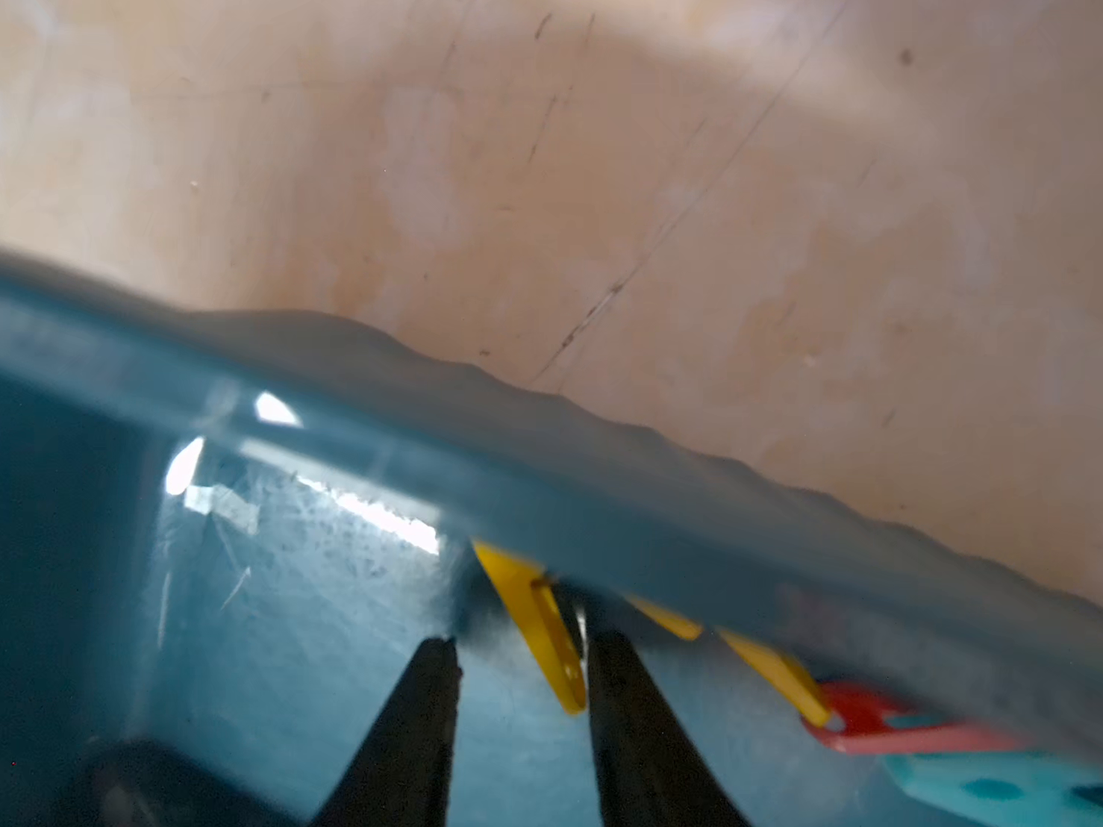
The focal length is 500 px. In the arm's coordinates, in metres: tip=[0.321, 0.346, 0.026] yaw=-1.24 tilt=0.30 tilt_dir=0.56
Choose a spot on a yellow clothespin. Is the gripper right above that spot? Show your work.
Yellow clothespin: pixel (540, 624)
Going straight down, the gripper lands at: (520, 645)
Offset right in the image ≈ 0.005 m
Offset up in the image ≈ 0.013 m
Image right, in the arm's axes = (cos(yaw), sin(yaw)) = (cos(-1.24), sin(-1.24)) = (0.325, -0.946)
Image up, in the arm's axes = (-sin(yaw), cos(yaw)) = (0.946, 0.325)
Move = offset right × image right + offset up × image up = 0.005 × (0.325, -0.946) + 0.013 × (0.946, 0.325) = (0.014, -0.001) m
New position = tip + move = (0.321, 0.346) + (0.014, -0.001) = (0.335, 0.345) m
Distance to move = √(0.014² + (-0.001)²) = 0.014 m
Lined up (within 0.02 m)? 0.014 < 0.02, so yes
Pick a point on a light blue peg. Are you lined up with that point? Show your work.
Light blue peg: pixel (990, 788)
Going straight down, the gripper lands at: (520, 645)
Offset right in the image ≈ 0.085 m
Offset up in the image ≈ -0.014 m
Image right, in the arm's axes = (cos(yaw), sin(yaw)) = (cos(-1.24), sin(-1.24)) = (0.325, -0.946)
Image up, in the arm's axes = (-sin(yaw), cos(yaw)) = (0.946, 0.325)
Move = offset right × image right + offset up × image up = 0.085 × (0.325, -0.946) + (-0.014) × (0.946, 0.325) = (0.014, -0.085) m
New position = tip + move = (0.321, 0.346) + (0.014, -0.085) = (0.335, 0.261) m
Distance to move = √(0.014² + (-0.085)²) = 0.086 m
Lined up (within 0.02 m)? 0.086 ≥ 0.02, so no
